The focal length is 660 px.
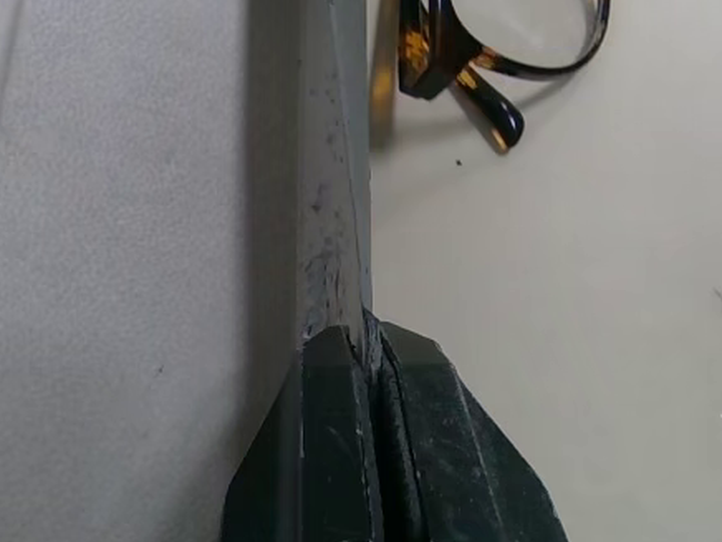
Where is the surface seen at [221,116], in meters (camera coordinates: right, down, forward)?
(-0.027, -0.030, 0.124)

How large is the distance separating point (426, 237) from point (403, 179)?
12mm

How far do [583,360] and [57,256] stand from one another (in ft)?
0.296

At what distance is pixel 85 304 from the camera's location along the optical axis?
0.341 feet

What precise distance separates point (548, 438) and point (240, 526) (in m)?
0.058

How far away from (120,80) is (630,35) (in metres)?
0.102

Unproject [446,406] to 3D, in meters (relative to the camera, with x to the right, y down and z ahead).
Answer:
(0.011, 0.017, 0.083)

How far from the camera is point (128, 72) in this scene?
0.125 meters

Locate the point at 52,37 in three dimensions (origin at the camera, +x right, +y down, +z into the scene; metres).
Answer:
(-0.062, -0.047, 0.125)

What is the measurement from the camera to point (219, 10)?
0.134m

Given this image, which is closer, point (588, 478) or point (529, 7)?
point (588, 478)

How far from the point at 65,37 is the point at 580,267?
0.108m

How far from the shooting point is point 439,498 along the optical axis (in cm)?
6.2

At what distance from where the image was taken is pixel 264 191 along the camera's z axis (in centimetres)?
12.0

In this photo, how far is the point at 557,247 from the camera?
0.392 feet

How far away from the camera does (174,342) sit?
10.4 centimetres

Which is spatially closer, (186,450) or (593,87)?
(186,450)

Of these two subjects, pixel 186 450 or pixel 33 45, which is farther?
pixel 33 45

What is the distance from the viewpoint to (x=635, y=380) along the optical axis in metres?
0.112

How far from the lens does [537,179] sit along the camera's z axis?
4.90 inches

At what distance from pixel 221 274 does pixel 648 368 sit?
7.4 cm
